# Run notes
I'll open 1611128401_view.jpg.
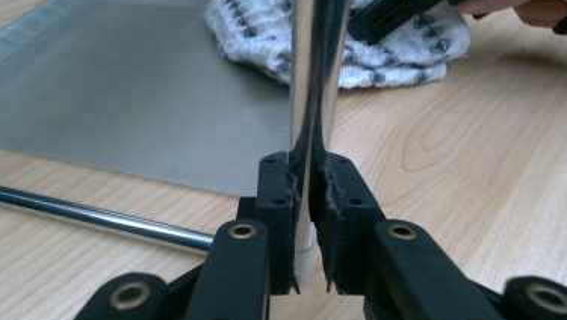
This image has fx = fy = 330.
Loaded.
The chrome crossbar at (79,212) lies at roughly 15.4 cm from the camera.
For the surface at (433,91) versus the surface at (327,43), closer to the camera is the surface at (327,43).
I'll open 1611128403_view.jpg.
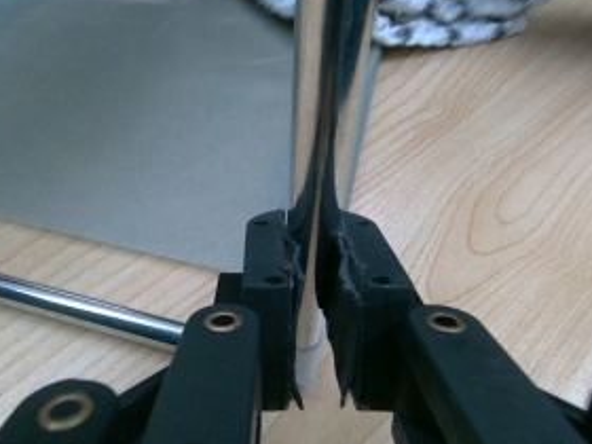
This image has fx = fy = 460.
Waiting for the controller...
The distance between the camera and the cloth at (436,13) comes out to 27.2 cm.
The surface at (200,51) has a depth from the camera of 26.2 cm.
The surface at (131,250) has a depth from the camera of 17.0 cm.
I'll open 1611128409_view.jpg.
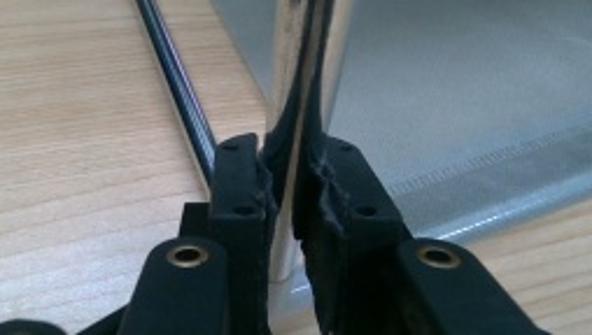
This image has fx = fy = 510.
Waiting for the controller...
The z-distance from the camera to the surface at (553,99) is 20.9 cm.
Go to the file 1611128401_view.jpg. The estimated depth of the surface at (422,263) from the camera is 6.2 cm.
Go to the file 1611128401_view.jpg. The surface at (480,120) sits 20.8 cm from the camera.
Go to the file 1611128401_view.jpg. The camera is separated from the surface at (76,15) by 28.2 cm.
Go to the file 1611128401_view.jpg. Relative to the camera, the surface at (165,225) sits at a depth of 15.2 cm.
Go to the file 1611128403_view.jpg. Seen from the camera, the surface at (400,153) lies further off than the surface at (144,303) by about 5.9 cm.
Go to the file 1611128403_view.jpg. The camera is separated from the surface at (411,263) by 17.4 cm.
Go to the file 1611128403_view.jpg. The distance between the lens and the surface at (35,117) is 21.8 cm.
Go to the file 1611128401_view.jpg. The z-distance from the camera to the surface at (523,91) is 22.8 cm.
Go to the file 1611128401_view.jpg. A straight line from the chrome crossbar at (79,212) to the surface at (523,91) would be 28.2 cm long.
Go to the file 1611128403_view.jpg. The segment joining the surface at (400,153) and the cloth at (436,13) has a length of 11.2 cm.
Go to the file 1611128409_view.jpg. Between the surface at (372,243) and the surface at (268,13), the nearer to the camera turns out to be the surface at (372,243).
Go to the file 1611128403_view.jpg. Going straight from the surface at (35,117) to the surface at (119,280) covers 11.3 cm.
